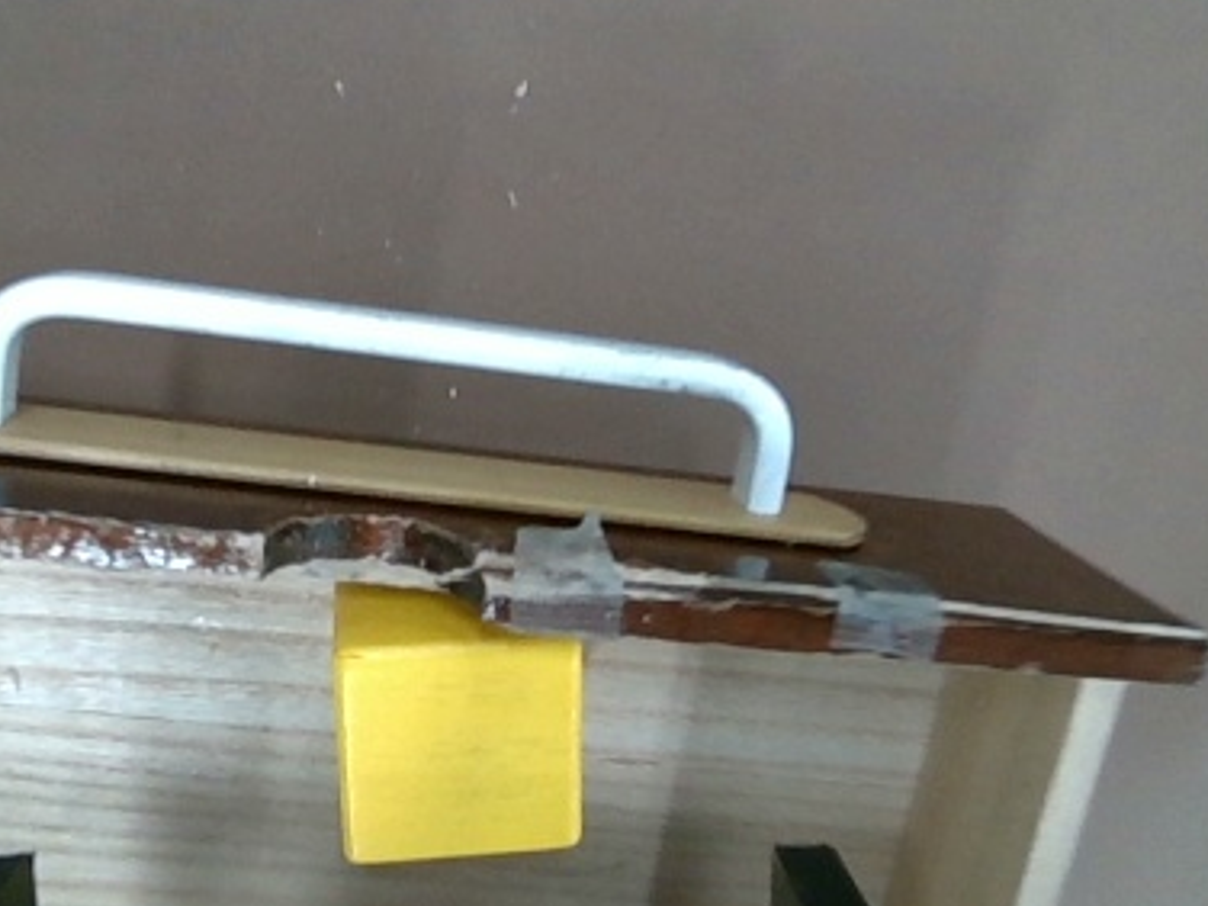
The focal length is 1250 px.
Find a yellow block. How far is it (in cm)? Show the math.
Location: (457, 705)
Opposite edges: (338, 724), (579, 724)
Span in pixels = 579 - 338 = 241 px
True span ~ 4.6 cm
Distance from the camera = focal length * true span / span in pixels = 1250 * 4.6 / 241 = 23.9 cm
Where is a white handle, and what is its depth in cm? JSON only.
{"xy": [101, 300], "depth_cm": 23.4}
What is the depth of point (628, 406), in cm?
41.2
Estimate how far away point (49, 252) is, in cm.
37.9
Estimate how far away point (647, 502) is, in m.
0.25
